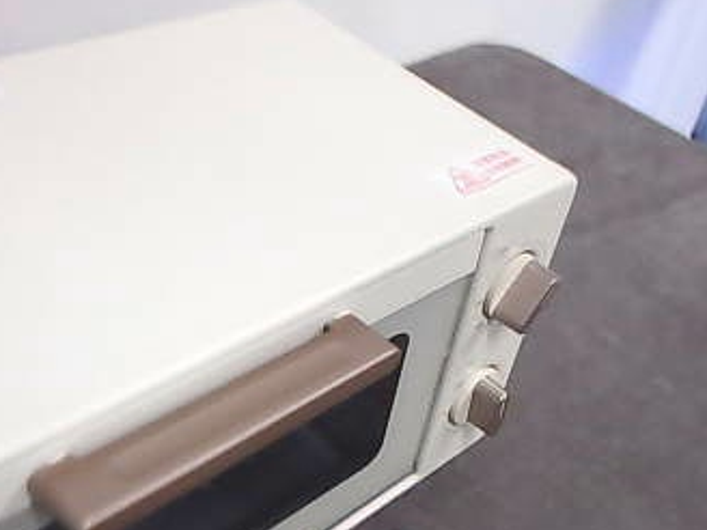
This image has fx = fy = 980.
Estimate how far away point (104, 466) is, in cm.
29.8
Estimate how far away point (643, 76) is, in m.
1.394
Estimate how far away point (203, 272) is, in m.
0.350
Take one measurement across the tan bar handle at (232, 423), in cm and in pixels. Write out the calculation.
True size ~ 13.3 cm
Endpoints: (50, 516), (391, 343)
Size in pixels = sqrt((391 - 50)**2 + (516 - 343)**2) = 382 px
